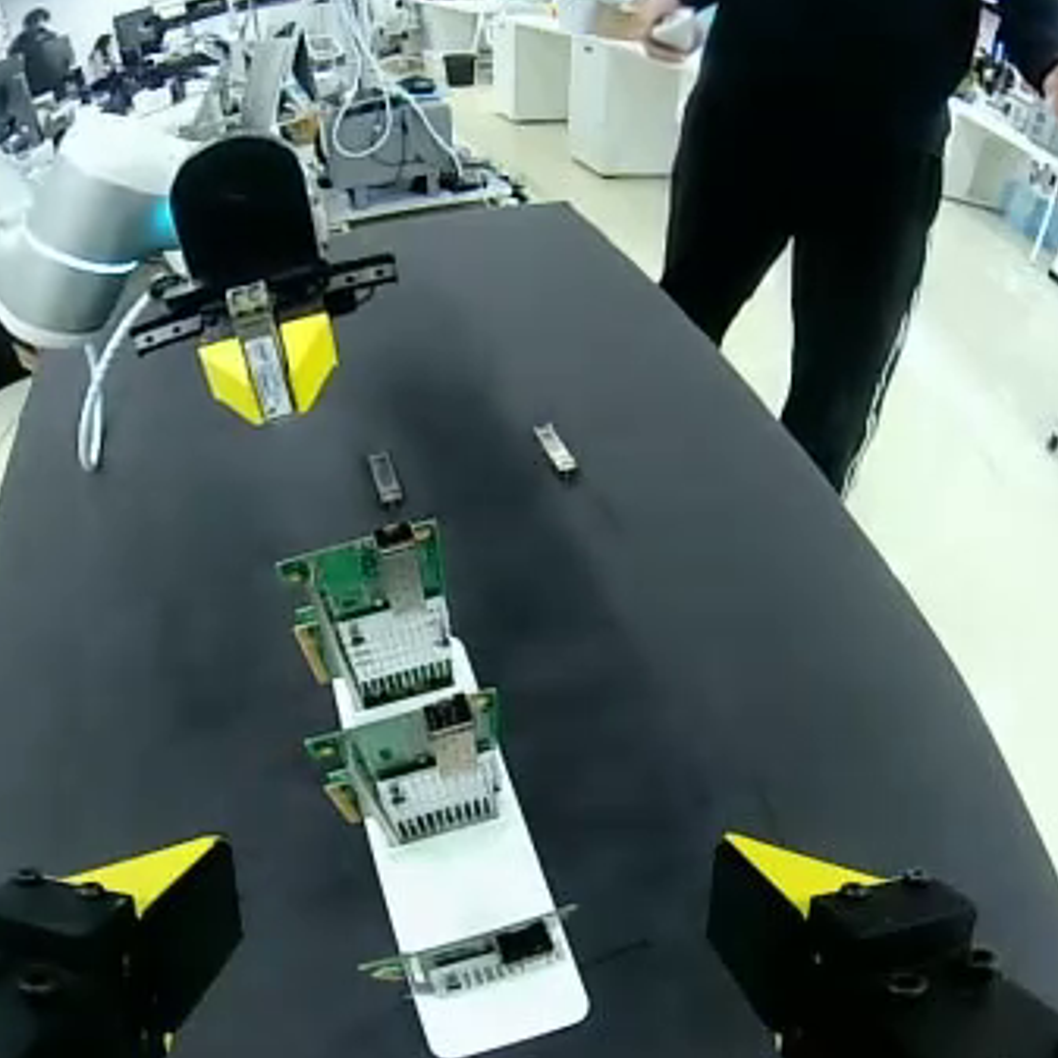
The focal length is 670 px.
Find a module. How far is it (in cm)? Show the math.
Pixel: (378, 613)
Endpoints: (300, 638), (443, 599)
Span in pixels = √((443 - 300)² + (638 - 599)²) = 148 px
Real span ≈ 6.5 cm
Depth = focal length · real span / span in pixels = 670 · 6.5 / 148 = 29.4 cm
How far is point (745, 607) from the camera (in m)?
0.402
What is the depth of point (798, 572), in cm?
41.5
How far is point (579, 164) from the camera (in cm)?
274.3
